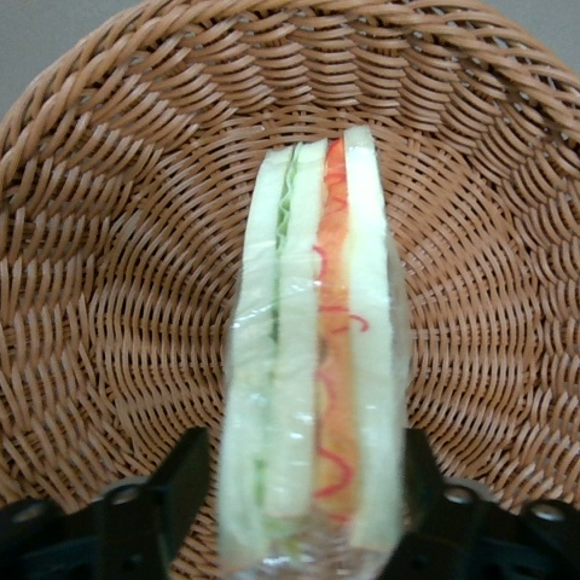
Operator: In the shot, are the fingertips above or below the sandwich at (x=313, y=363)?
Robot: below
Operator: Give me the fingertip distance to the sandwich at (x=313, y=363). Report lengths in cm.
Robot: 4.4
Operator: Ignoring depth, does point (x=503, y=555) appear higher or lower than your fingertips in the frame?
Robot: lower
